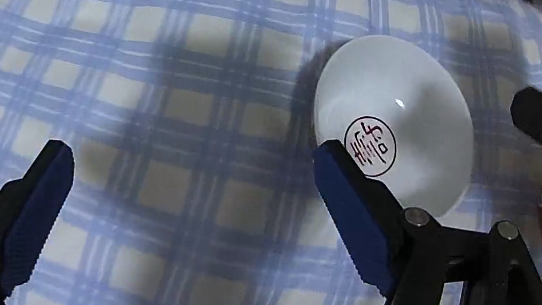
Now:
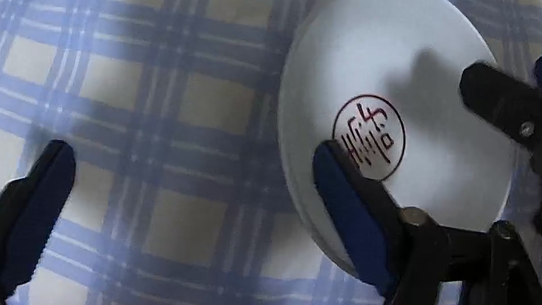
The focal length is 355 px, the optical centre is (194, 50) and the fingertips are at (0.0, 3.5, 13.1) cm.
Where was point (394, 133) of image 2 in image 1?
[388, 143]
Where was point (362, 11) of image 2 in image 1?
[363, 58]
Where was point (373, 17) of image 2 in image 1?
[370, 62]
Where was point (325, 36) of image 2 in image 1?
[338, 74]
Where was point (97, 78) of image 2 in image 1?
[178, 104]
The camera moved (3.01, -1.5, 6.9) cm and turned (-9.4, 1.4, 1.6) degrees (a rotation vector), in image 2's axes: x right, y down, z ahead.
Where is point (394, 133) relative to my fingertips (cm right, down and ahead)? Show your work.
Match in image 1: (388, 143)
Lens distortion: too large to triangulate
Depth by eye ~ 14.4 cm
Right of the camera ~ 9.4 cm
Down from the camera ~ 3.9 cm
Offset = (right, down, depth) - fingertips = (9.4, 3.9, 14.4) - (0.0, 3.5, 13.1) = (9.4, 0.4, 1.3) cm
Between the fingers? no
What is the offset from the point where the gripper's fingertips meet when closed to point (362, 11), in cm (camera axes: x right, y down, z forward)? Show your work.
Match in image 1: (363, 58)
Lens distortion: too large to triangulate
Depth by eye ~ 12.5 cm
Right of the camera ~ 6.5 cm
Down from the camera ~ -1.5 cm
Offset = (right, down, depth) - fingertips = (6.5, -1.5, 12.5) - (0.0, 3.5, 13.1) = (6.5, -5.0, -0.6) cm
Between the fingers? no
